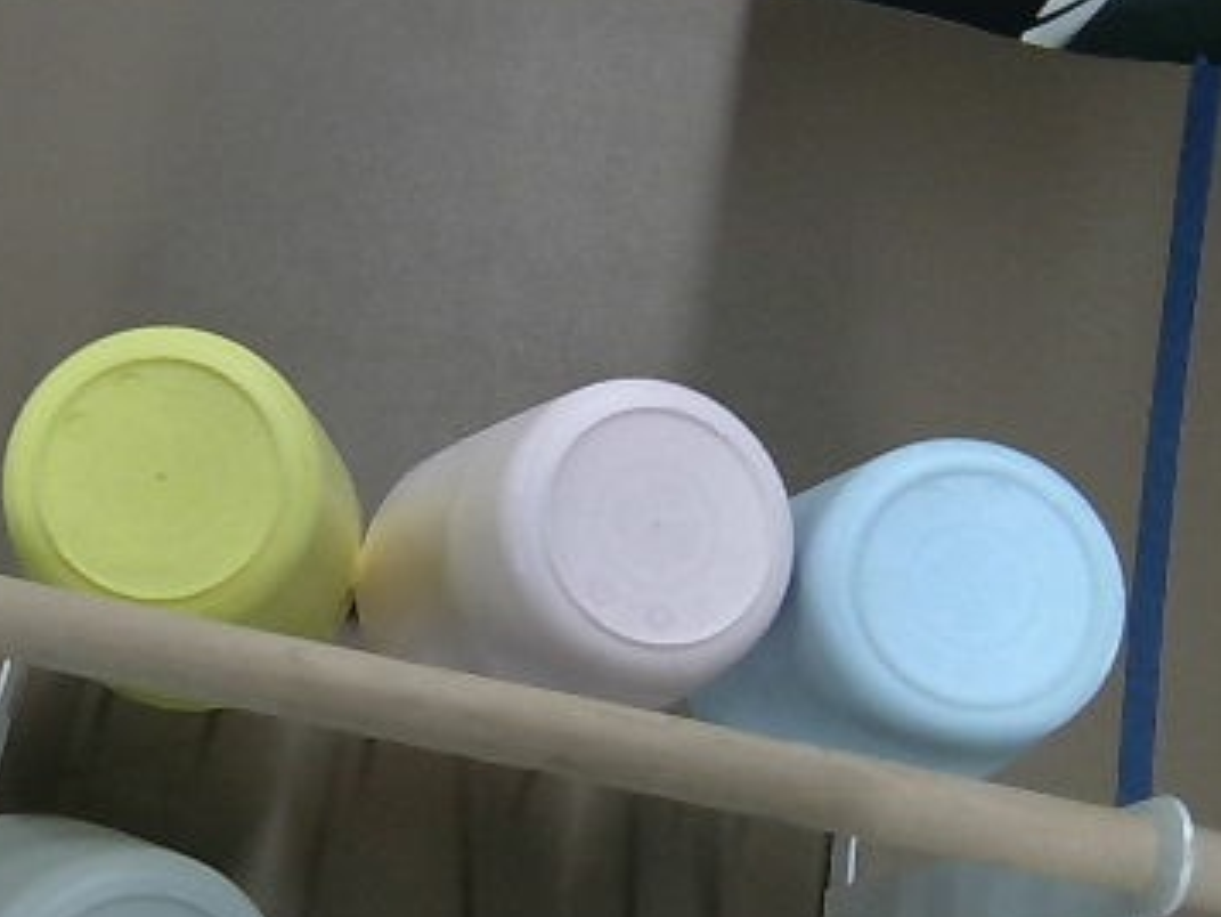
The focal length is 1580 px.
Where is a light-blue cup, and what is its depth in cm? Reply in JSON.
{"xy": [945, 631], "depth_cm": 28.3}
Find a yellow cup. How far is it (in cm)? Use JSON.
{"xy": [176, 477], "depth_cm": 28.1}
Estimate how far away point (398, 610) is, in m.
0.328
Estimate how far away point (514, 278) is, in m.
0.476
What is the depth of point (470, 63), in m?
0.497
